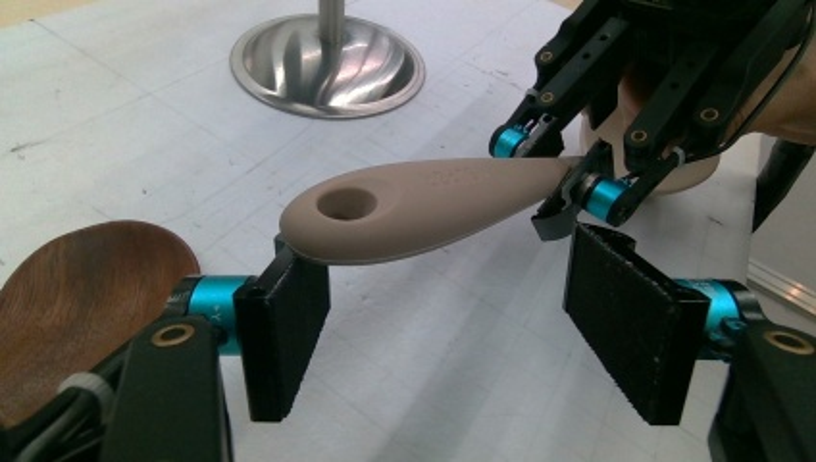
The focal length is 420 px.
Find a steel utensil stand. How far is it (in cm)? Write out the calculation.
Position in the image: (328, 62)
Opposite edges: (229, 59), (420, 59)
Size in the image = 420 - 229 = 191 px
True size ~ 14.7 cm
Depth = focal length * true size / size in the image = 420 * 14.7 / 191 = 32.3 cm
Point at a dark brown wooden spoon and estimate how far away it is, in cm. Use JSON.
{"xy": [87, 289], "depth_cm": 17.8}
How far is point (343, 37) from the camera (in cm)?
31.9
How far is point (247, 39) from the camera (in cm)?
32.4
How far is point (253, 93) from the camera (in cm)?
28.8
